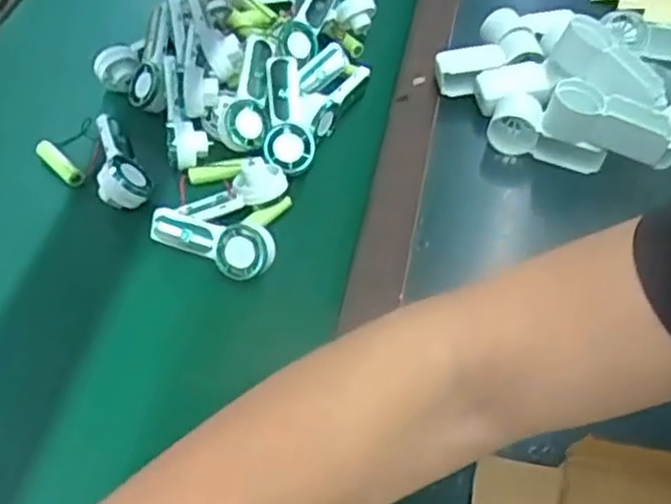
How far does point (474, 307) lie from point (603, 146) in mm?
296

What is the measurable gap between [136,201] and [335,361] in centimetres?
31.0

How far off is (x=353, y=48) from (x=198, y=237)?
0.26 m

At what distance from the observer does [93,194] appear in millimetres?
588

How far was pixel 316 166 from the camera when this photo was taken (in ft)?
1.96

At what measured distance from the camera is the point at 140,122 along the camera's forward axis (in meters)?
0.67

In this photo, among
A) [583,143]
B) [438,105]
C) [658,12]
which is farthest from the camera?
[658,12]

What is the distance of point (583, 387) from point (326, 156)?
1.172 feet

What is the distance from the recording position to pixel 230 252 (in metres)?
0.53

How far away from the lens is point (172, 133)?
604 mm

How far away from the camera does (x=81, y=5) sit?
1.18m

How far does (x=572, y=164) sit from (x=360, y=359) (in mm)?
321

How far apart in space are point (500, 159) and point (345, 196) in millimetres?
131

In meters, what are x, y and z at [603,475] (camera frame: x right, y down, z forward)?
(0.150, 0.125, 0.402)

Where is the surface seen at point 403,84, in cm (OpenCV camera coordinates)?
(6.0, -14.7, 65.1)

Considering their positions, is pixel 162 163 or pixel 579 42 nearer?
pixel 579 42

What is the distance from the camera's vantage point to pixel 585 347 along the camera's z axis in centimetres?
28.9

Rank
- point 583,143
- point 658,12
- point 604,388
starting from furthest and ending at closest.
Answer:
point 658,12 → point 583,143 → point 604,388

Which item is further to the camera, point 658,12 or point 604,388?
point 658,12

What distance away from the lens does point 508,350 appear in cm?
29.6

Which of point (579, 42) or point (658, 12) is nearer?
point (579, 42)

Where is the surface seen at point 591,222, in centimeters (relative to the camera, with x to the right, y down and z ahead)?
(21.0, -2.4, 59.6)

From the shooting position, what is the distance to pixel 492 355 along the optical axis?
29.7cm
